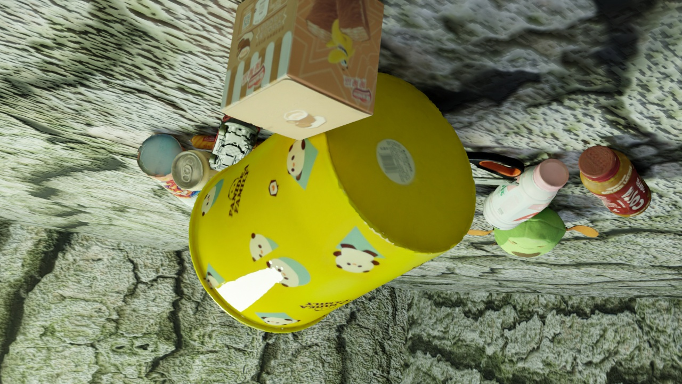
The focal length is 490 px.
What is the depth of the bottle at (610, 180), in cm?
62.3
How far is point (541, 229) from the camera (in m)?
0.86
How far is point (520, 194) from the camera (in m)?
0.68
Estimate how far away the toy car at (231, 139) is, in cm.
65.3
